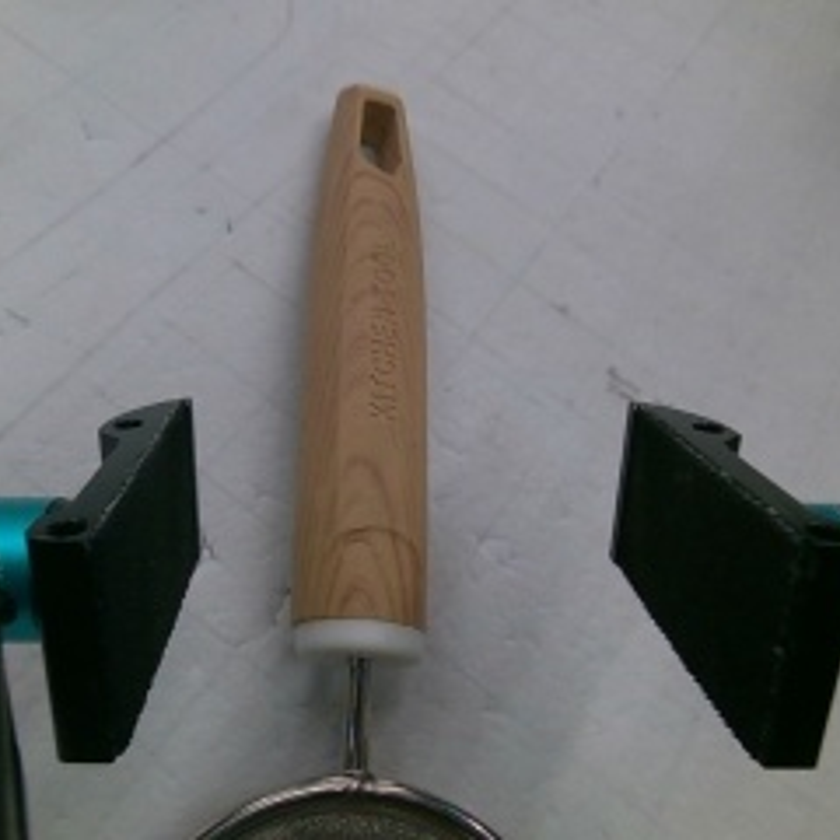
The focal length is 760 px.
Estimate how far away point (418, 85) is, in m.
0.19
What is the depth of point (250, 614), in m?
0.13
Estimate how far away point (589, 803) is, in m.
0.12
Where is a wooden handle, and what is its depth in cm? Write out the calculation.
Pixel: (365, 383)
Edges: (302, 371), (425, 371)
Apparent size = 425 - 302 = 123 px
Real size ~ 2.2 cm
Distance = focal length * real size / apparent size = 760 * 2.2 / 123 = 13.6 cm
